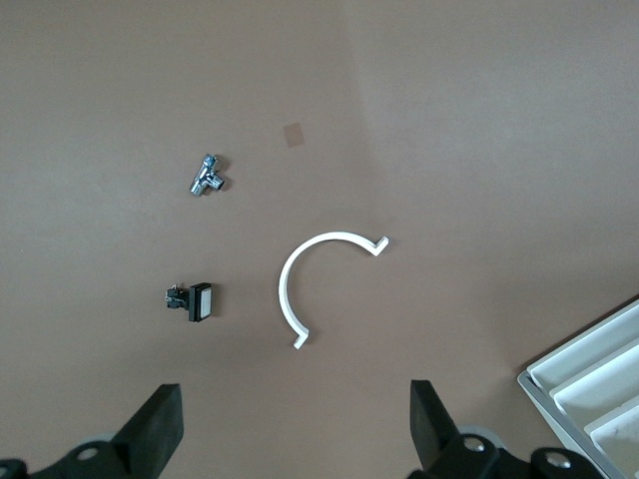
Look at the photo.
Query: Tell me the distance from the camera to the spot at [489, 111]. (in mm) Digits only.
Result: 507
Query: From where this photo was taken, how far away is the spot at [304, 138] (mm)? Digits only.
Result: 527
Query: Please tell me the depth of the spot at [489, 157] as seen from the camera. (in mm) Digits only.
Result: 514
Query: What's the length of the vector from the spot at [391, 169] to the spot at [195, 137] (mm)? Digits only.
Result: 275
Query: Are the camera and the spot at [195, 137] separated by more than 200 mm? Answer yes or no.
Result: yes
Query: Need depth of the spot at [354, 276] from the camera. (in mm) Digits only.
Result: 542
